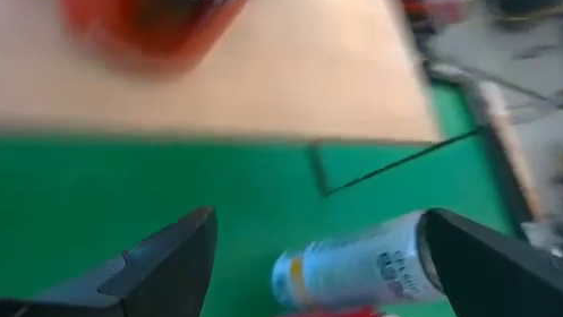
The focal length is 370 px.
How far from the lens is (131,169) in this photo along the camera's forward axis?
29.2 centimetres

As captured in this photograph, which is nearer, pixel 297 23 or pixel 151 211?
pixel 297 23

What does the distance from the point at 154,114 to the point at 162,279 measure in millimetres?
104

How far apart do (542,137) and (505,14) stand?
1438 mm

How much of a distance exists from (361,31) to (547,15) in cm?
360.6

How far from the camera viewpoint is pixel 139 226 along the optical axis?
278 millimetres

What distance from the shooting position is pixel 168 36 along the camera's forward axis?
0.13 m

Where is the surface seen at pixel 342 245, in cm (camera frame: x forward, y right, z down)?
(27.2, 4.6, 6.4)

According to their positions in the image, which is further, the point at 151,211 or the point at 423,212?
the point at 151,211

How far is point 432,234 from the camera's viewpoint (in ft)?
0.34

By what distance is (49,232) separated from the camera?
244 mm

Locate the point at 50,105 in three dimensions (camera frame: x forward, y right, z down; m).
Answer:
(0.135, -0.084, -0.019)

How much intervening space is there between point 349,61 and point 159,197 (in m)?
0.18

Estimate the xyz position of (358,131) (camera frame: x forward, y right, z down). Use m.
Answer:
(0.240, 0.051, -0.017)

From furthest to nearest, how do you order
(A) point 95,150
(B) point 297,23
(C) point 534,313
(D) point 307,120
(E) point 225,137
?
(A) point 95,150 > (B) point 297,23 > (D) point 307,120 > (E) point 225,137 > (C) point 534,313

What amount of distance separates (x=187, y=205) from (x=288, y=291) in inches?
4.33

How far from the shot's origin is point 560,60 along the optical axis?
299.2 cm

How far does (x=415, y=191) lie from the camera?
1.646ft

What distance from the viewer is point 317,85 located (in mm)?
233

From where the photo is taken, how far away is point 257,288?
1.027 ft

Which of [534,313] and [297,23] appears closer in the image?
[534,313]

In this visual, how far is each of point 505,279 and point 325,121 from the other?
160 millimetres

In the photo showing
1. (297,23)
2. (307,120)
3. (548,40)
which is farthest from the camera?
(548,40)
